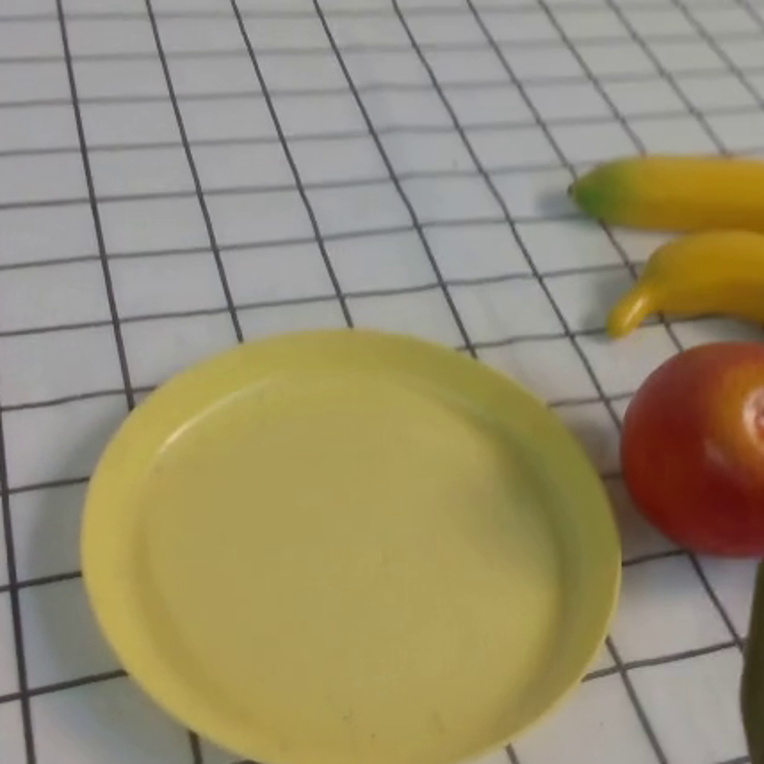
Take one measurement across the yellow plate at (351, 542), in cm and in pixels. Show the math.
True span ≈ 18.5 cm
Edge pixels: (82, 554), (618, 554)
Span in pixels = 618 - 82 = 536 px
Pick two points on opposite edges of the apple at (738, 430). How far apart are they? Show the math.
True span ≈ 7.6 cm
Edge pixels: (738, 342), (738, 554)
Span in pixels = 554 - 342 = 212 px
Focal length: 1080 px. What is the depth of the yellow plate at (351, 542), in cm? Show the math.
Depth = focal length · true span / span in pixels = 1080 · 18.5 / 536 = 37.3 cm
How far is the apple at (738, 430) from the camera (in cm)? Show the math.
Depth = focal length · true span / span in pixels = 1080 · 7.6 / 212 = 38.7 cm
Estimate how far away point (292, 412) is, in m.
0.429
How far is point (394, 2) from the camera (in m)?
0.668
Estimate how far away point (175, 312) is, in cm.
46.1
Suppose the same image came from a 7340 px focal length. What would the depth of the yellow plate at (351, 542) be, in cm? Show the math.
Depth = focal length · true span / span in pixels = 7340 · 18.5 / 536 = 253.3 cm
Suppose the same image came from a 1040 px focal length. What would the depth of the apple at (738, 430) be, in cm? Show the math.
Depth = focal length · true span / span in pixels = 1040 · 7.6 / 212 = 37.3 cm
